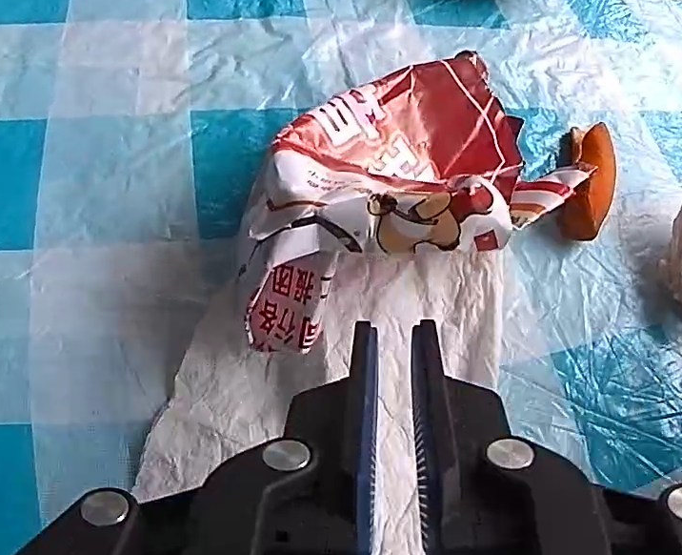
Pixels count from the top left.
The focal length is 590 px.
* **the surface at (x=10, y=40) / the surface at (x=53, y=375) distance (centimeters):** 15
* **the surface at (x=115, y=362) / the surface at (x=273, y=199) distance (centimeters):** 7
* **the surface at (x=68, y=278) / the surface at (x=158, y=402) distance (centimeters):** 5
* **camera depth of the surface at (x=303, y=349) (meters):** 0.15
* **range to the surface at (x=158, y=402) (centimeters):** 16
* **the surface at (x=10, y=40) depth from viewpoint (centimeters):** 20
